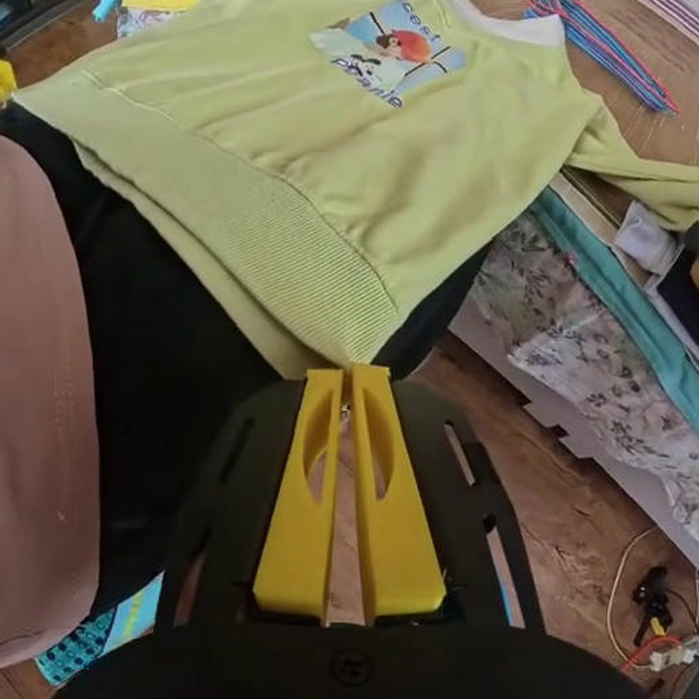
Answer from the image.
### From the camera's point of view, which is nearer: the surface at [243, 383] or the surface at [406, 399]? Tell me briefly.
The nearer one is the surface at [406, 399].

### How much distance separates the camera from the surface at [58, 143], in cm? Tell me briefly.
22.3 cm or so.

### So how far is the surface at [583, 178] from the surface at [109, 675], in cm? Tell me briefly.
My estimate is 55.3 cm.

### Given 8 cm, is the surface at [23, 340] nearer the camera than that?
nope

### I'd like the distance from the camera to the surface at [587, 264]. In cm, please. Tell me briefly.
The surface at [587, 264] sits about 40.7 cm away.

